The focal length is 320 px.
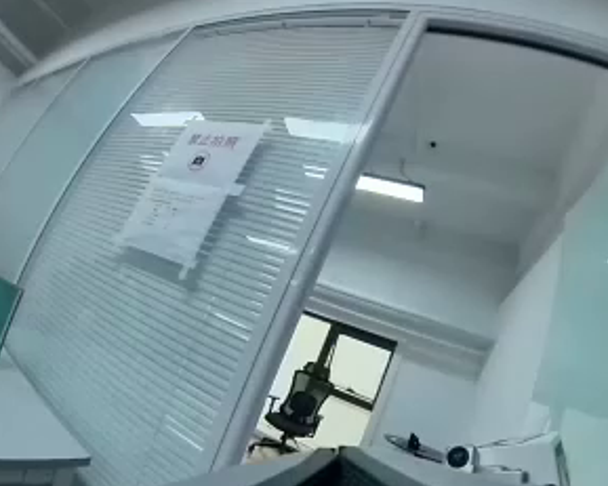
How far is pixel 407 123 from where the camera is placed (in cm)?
274.4

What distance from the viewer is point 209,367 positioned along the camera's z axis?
0.628m

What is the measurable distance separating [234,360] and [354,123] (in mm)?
645

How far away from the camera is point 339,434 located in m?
3.244

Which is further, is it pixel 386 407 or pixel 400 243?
pixel 400 243

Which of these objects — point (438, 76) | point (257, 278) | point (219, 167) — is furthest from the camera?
point (438, 76)

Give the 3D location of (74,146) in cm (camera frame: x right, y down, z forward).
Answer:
(-105.7, -47.1, 134.1)

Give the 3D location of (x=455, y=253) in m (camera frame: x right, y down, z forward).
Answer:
(1.713, 0.086, 3.374)

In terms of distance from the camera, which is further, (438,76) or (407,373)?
(407,373)

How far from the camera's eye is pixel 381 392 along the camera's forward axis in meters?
3.195

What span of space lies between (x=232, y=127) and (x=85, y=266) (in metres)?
0.613

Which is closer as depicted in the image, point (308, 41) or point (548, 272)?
point (308, 41)

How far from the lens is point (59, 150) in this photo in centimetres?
140.5

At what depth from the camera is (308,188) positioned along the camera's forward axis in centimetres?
75.9

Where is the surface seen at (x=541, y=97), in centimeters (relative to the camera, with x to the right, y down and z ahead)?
(171.1, -115.4, 194.1)

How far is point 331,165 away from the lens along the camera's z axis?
0.770 m

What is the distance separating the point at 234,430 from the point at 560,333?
138.5 centimetres

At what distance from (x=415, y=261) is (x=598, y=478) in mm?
3088

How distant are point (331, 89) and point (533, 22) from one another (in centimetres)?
75.2

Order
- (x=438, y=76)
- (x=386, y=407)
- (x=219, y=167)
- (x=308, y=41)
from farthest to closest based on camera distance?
1. (x=386, y=407)
2. (x=438, y=76)
3. (x=308, y=41)
4. (x=219, y=167)

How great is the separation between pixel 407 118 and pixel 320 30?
1.829m

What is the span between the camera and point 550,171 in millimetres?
2347

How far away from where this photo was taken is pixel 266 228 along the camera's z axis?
2.439ft
